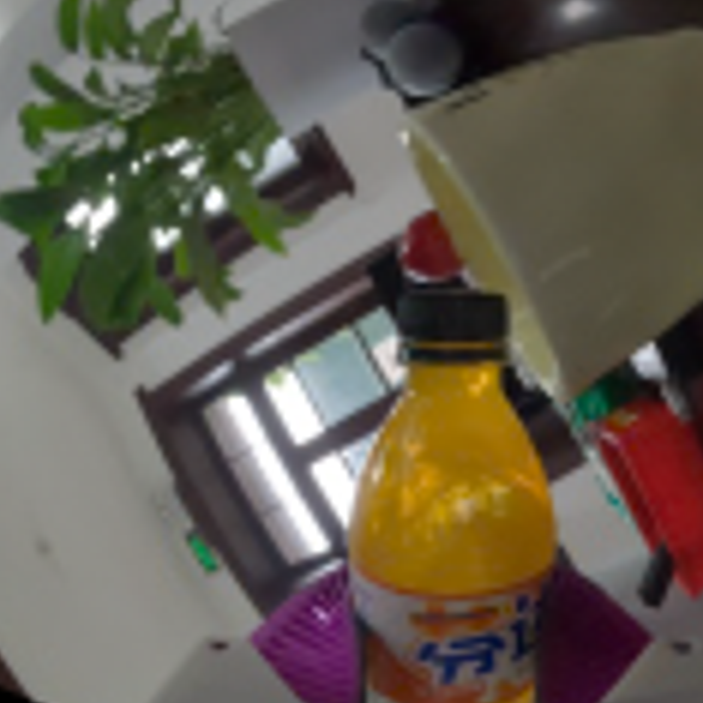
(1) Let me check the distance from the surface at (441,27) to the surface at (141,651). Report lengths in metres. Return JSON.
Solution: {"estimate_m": 3.45}
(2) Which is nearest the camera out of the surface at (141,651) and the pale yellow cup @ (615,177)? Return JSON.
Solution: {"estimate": "pale yellow cup @ (615,177)"}
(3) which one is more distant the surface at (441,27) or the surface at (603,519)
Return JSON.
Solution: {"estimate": "surface at (603,519)"}
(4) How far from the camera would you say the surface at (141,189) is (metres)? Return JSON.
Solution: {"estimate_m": 0.56}
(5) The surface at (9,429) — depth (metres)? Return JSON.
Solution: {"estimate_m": 2.65}
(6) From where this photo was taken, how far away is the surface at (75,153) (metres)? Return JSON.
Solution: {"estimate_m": 0.58}
